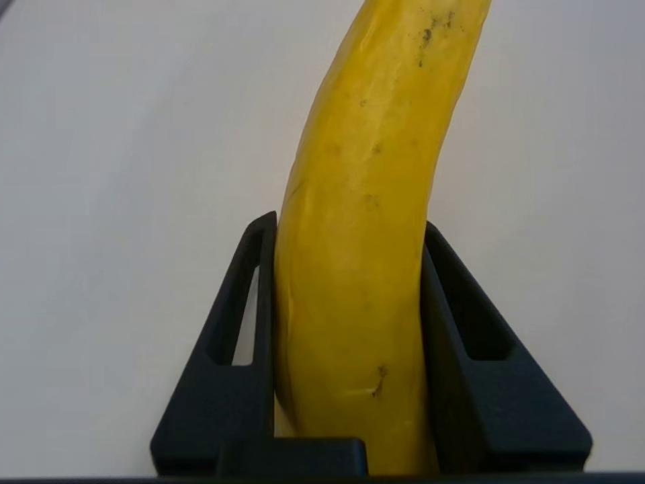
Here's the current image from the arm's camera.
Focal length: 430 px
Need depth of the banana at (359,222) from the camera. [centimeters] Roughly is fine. Roughly 8 centimeters
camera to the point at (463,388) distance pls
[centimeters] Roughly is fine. Roughly 7 centimeters
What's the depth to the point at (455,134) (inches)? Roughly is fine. Roughly 7 inches
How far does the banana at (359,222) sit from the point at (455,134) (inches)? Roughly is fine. Roughly 4 inches
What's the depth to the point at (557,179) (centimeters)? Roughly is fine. Roughly 17 centimeters
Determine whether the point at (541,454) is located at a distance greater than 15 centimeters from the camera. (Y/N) N
